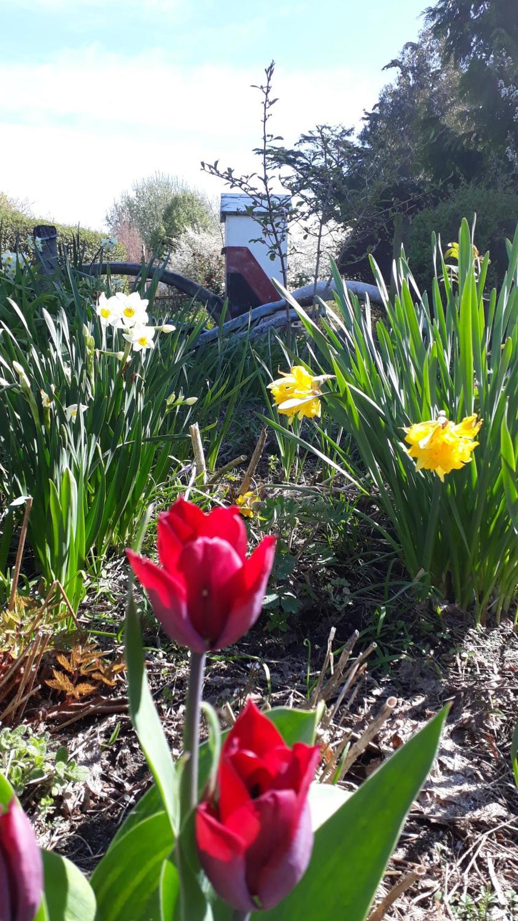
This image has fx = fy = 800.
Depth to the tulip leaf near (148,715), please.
Approx. 36.5 cm
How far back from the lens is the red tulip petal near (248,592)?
Approx. 32.7 cm
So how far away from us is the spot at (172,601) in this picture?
Approx. 32.3 cm
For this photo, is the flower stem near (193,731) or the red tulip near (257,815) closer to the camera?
The red tulip
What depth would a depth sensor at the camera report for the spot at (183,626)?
Approx. 32.4 cm
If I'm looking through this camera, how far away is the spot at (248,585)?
Approx. 33.1 cm
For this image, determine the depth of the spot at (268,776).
Approx. 30.9 cm
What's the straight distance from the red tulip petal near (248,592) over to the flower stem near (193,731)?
Approx. 6.5 cm
